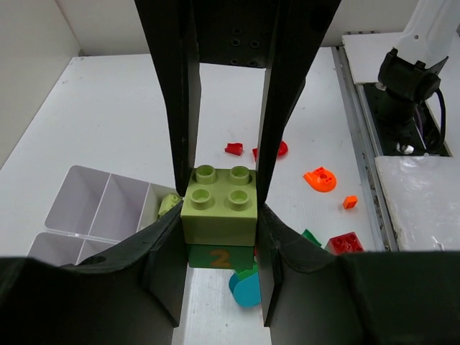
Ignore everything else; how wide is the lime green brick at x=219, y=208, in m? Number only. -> 0.031
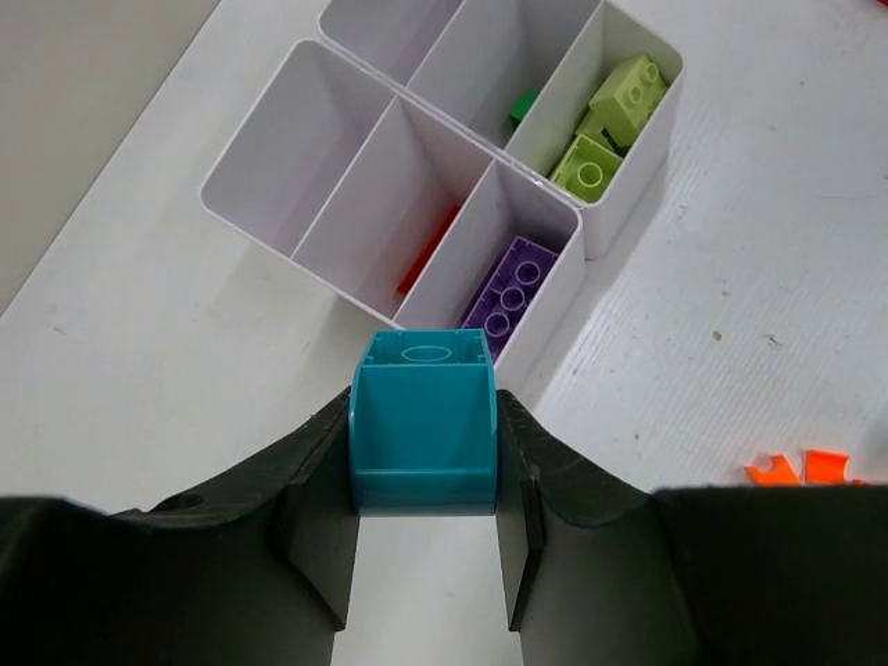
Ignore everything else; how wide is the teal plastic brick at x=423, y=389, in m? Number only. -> 0.033
